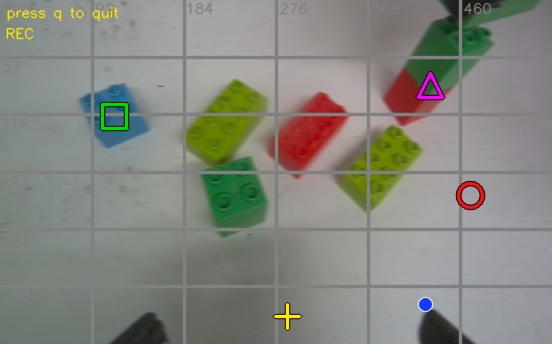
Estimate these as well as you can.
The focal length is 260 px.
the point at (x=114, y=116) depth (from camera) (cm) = 19.0
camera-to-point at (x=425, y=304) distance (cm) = 17.3
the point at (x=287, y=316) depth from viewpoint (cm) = 16.5
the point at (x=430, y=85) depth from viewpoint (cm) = 19.1
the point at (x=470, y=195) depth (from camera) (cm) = 21.0
